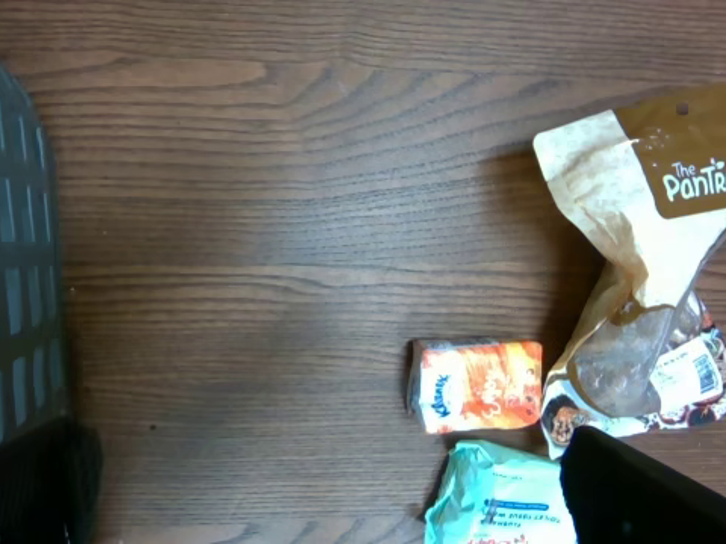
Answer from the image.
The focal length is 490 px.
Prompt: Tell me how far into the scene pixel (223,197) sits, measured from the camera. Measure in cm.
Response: 29 centimetres

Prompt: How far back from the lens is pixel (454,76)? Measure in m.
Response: 0.31 metres

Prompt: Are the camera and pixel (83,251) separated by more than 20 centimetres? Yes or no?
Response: yes

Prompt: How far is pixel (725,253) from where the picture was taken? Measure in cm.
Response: 35 centimetres

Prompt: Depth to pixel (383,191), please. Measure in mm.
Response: 309 millimetres

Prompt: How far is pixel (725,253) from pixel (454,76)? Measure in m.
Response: 0.22 metres

